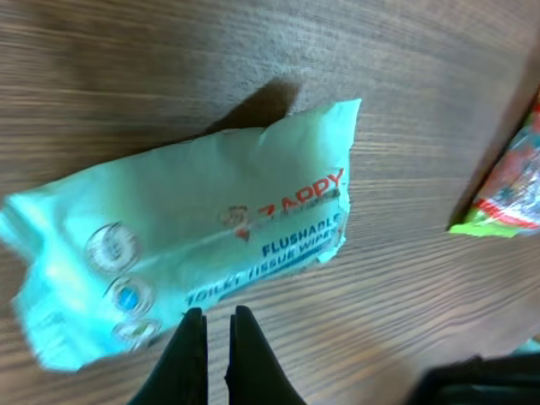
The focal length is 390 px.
> Width of the teal packet greater than 3 cm?
Yes
> The teal packet — real length? Round it.
Approximately 11 cm
> depth of the teal packet
Round it.
Approximately 12 cm
